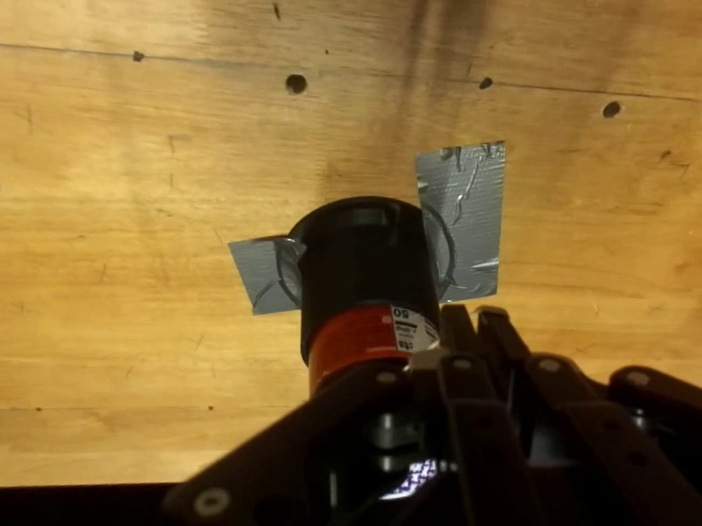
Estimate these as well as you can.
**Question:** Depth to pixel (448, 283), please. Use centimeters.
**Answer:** 36.2 cm

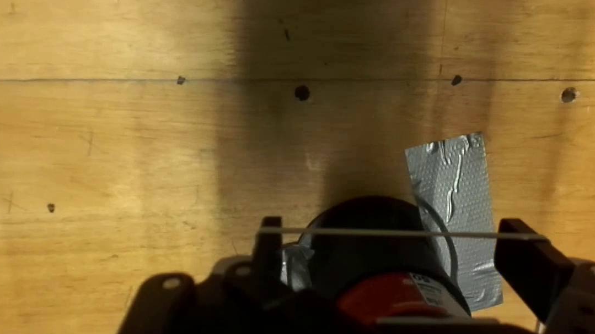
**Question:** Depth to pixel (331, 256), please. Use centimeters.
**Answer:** 22.8 cm

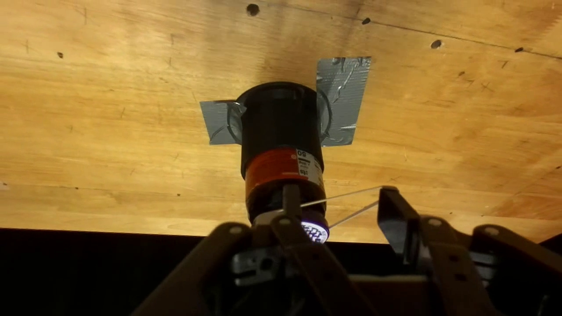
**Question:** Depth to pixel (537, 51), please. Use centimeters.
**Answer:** 29.7 cm

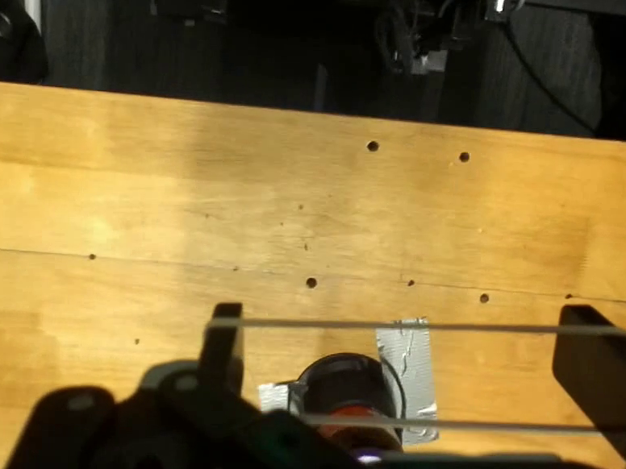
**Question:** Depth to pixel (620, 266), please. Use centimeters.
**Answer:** 55.3 cm

